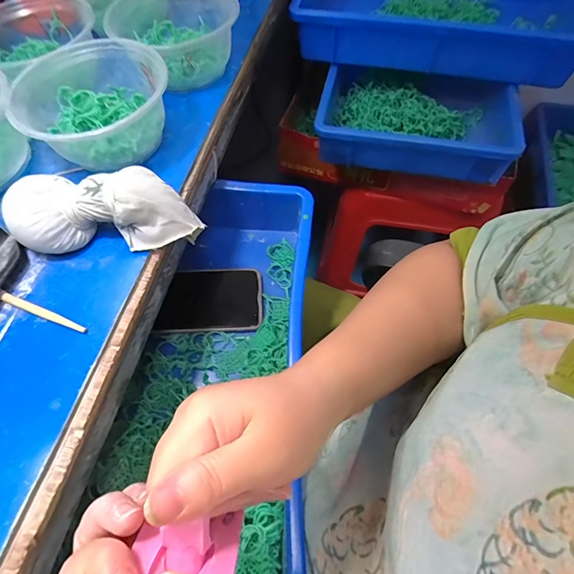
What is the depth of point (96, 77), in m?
0.320
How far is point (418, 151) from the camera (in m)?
0.560
